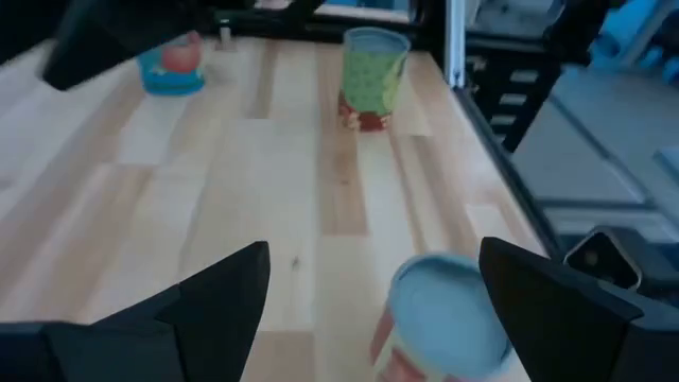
<question>Figure out whether the blue tomato can at 171,68 lies left or right of the hand.
[a] left
[b] right</question>
<answer>a</answer>
<question>In the wrist camera's image, what's the vertical gap between the green-labelled can at 373,79 and the gripper's pointing direction?
[a] up 5 centimeters
[b] down 5 centimeters</question>
<answer>a</answer>
